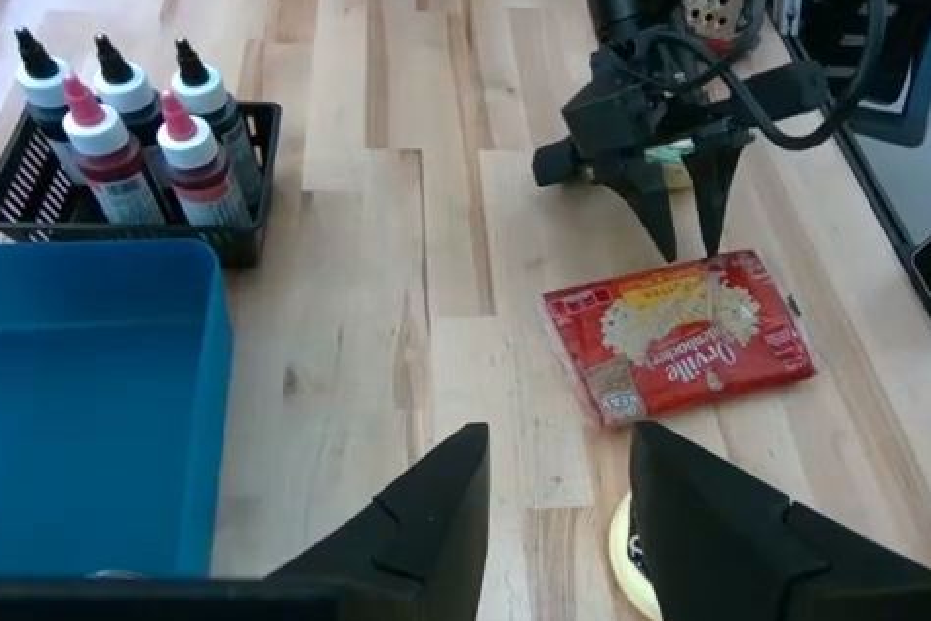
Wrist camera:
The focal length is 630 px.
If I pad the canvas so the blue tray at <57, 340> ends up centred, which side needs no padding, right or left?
right
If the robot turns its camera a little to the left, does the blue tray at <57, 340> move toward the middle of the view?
yes
